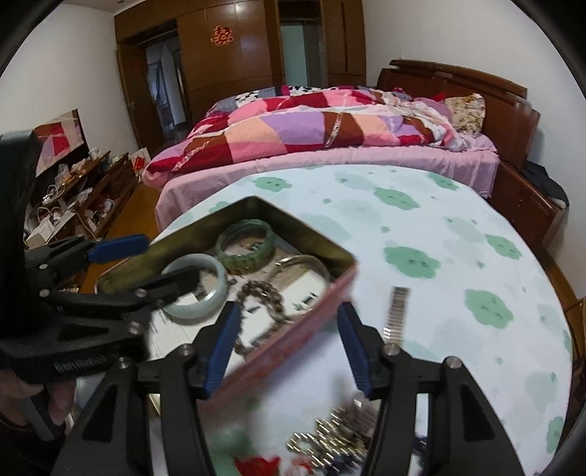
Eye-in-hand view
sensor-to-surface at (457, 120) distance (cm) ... 99.0
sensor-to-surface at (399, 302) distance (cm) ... 17.2
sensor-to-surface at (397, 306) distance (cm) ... 17.3
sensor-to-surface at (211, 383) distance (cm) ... 6.9
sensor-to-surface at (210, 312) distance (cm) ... 18.7
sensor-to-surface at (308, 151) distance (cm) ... 81.9
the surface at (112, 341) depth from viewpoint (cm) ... 6.6
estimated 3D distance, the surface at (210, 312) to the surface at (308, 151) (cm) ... 78.8
